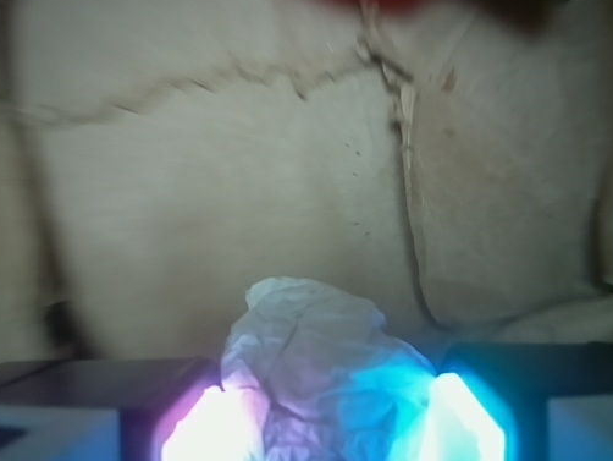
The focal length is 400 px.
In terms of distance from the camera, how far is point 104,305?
4.47 inches

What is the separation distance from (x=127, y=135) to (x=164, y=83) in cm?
1.8

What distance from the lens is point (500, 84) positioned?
109 mm

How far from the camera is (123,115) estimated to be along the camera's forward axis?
0.113m

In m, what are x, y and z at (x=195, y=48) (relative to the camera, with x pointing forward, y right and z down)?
(0.112, -0.031, -0.051)

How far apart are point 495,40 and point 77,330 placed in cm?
14.3

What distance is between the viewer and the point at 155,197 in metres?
0.114

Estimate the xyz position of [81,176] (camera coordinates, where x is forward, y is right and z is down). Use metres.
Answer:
(0.114, -0.064, -0.015)

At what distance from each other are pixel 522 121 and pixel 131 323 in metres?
0.124

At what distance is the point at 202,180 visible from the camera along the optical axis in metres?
0.115

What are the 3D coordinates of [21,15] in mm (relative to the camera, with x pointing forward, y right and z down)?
(111, -83, -63)

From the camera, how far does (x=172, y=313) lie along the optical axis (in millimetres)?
115

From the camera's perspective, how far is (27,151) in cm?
11.4

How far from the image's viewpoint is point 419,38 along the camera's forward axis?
0.360 feet

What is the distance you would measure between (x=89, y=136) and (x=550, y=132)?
13.0cm

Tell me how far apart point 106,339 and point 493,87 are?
0.427 ft

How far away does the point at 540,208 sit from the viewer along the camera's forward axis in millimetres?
111

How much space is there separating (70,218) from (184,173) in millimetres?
35
